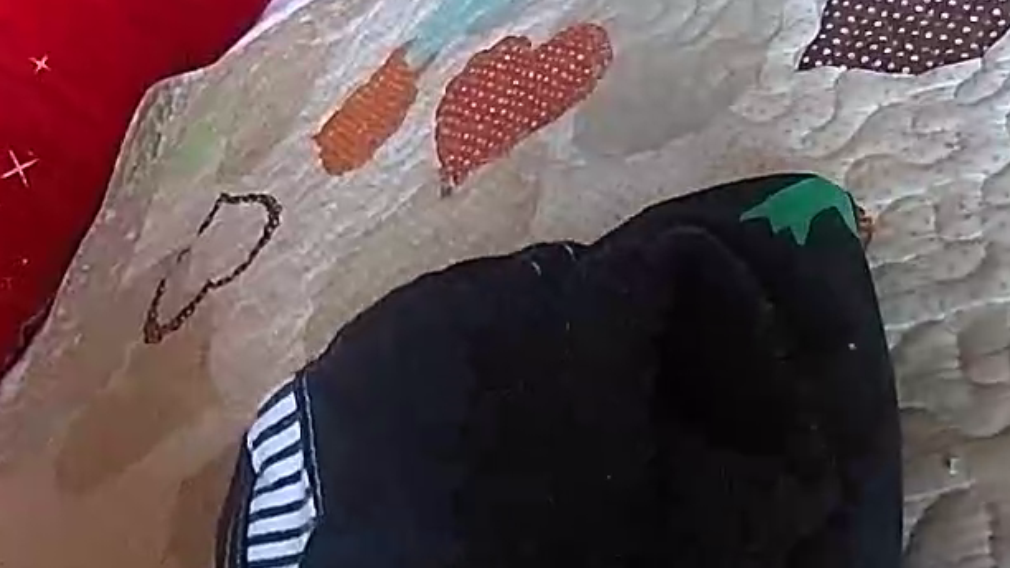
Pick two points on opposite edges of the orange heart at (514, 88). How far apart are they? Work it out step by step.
Real size ≈ 8.3 cm
Opposite edges: (436, 139), (604, 30)
Size in the image = √((604 - 436)² + (139 - 30)²) = 200 px
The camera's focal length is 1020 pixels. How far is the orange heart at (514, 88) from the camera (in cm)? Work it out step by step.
Distance = focal length × real size / size in the image = 1020 × 8.3 / 200 = 42.3 cm
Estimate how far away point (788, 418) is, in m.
0.185
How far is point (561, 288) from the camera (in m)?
0.205
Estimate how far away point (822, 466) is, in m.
0.180
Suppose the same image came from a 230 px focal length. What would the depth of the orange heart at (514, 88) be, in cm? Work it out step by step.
Distance = focal length × real size / size in the image = 230 × 8.3 / 200 = 9.5 cm
